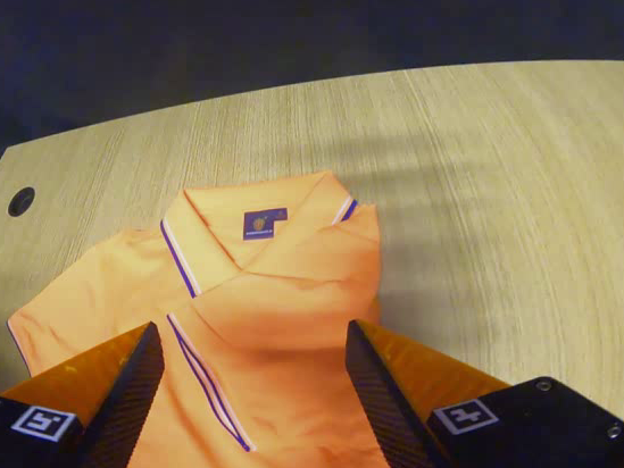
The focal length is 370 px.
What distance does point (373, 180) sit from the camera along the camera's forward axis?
329 millimetres

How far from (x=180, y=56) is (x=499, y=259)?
39.6 cm

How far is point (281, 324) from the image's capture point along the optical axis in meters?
0.261

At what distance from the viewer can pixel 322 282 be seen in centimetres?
27.4

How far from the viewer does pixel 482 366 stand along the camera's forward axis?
23.1 cm

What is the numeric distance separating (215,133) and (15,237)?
1.010 feet

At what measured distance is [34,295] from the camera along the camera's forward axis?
0.307m

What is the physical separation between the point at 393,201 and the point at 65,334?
1.100 feet

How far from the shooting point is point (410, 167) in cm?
32.9

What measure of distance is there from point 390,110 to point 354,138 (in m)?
0.060

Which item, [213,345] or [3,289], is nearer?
[213,345]

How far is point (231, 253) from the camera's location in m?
0.306

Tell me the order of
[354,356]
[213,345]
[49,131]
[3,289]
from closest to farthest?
[354,356]
[213,345]
[3,289]
[49,131]

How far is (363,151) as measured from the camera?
1.141 feet

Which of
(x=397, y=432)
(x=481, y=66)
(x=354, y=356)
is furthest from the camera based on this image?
(x=481, y=66)

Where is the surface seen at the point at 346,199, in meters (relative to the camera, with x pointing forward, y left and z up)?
(0.314, -0.030, 0.033)

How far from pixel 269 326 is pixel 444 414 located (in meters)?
0.194

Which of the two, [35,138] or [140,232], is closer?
[140,232]

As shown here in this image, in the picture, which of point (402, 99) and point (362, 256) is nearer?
point (362, 256)

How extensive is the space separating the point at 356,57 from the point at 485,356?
0.361 metres

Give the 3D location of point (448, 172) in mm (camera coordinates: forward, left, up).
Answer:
(319, -128, 60)

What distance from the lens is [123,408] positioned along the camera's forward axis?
0.301 ft

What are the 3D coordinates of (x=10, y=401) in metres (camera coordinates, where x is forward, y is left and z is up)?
(0.064, 0.076, -0.058)
